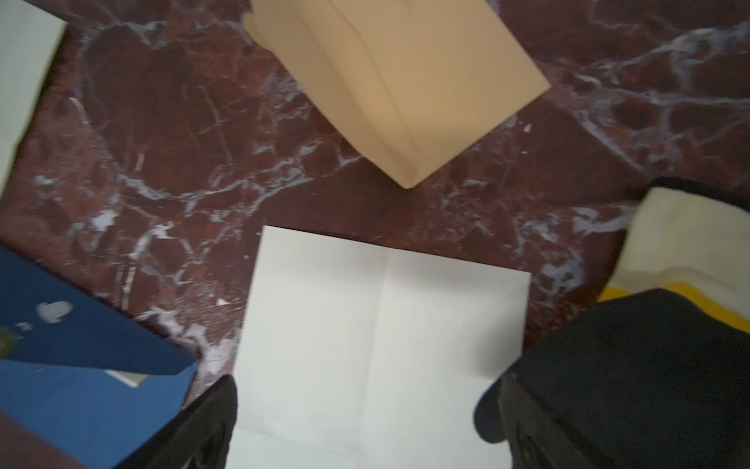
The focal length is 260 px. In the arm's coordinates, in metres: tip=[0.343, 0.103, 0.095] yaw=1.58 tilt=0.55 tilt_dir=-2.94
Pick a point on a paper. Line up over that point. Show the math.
Paper: at (381, 334)
Spot straight below the gripper: (382, 326)
Error right in the picture ≈ -0.001 m
Error up in the picture ≈ -0.005 m
Picture right, in the arm's axes = (cos(yaw), sin(yaw)) = (cos(1.58), sin(1.58)) = (-0.009, 1.000)
Picture up, in the arm's axes = (-sin(yaw), cos(yaw)) = (-1.000, -0.009)
Move = error right × picture right + error up × picture up = -0.001 × (-0.009, 1.000) + (-0.005) × (-1.000, -0.009) = (0.005, -0.001) m
Target = tip + move = (0.343, 0.103) + (0.005, -0.001) = (0.348, 0.102) m
Distance to move = √(0.005² + (-0.001)²) = 0.005 m
Lined up already (within 0.02 m)? 0.005 < 0.02, so yes
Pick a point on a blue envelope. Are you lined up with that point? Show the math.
Blue envelope: at (66, 337)
Spot straight below the gripper: (382, 326)
Error right in the picture ≈ -0.215 m
Error up in the picture ≈ -0.009 m
Picture right, in the arm's axes = (cos(yaw), sin(yaw)) = (cos(1.58), sin(1.58)) = (-0.009, 1.000)
Picture up, in the arm's axes = (-sin(yaw), cos(yaw)) = (-1.000, -0.009)
Move = error right × picture right + error up × picture up = -0.215 × (-0.009, 1.000) + (-0.009) × (-1.000, -0.009) = (0.011, -0.215) m
Target = tip + move = (0.343, 0.103) + (0.011, -0.215) = (0.354, -0.112) m
Distance to move = √(0.011² + (-0.215)²) = 0.215 m
Lined up (within 0.02 m)? 0.215 ≥ 0.02, so no
